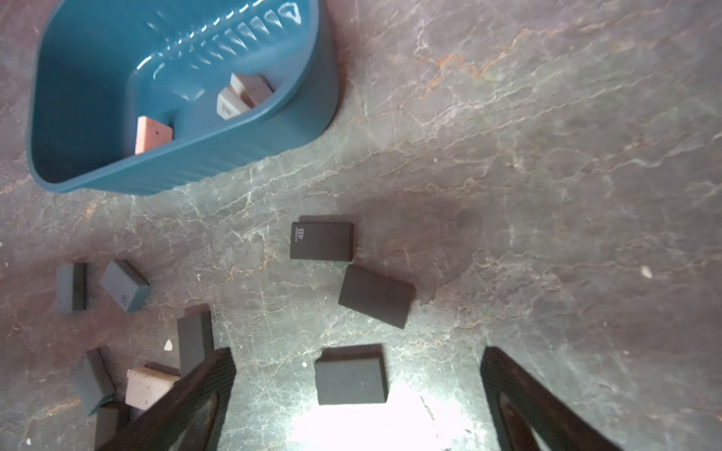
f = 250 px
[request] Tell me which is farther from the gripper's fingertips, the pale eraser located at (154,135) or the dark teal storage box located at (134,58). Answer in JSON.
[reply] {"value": "dark teal storage box"}
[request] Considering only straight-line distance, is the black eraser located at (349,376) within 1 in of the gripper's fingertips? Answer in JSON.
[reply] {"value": false}
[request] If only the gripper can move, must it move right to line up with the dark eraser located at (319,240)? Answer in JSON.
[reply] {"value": false}
